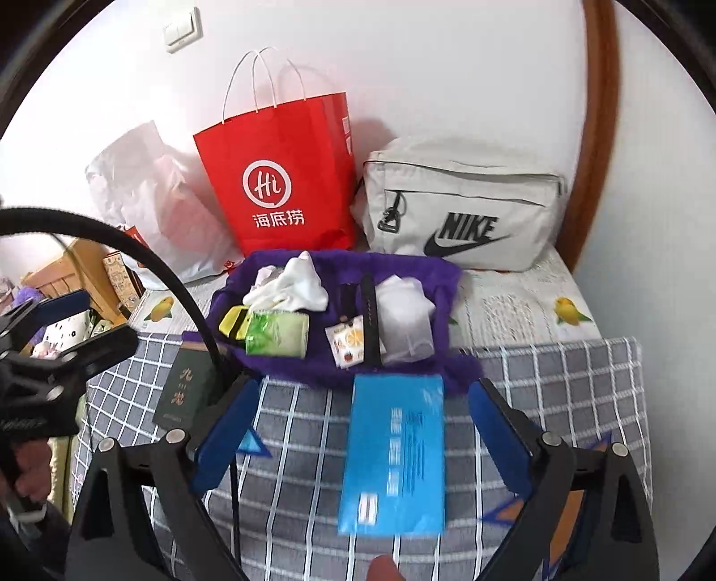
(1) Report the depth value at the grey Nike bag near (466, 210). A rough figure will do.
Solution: 37 cm.
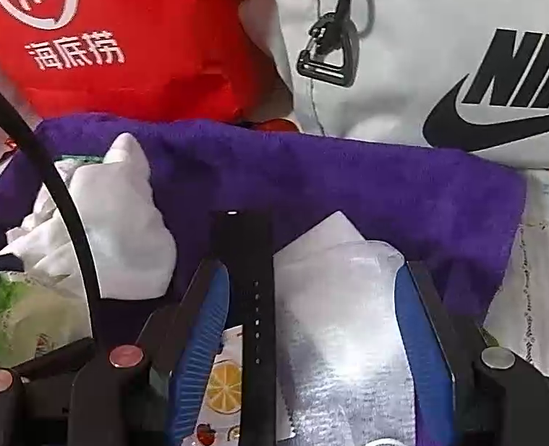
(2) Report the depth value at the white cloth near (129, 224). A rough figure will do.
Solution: 25 cm.
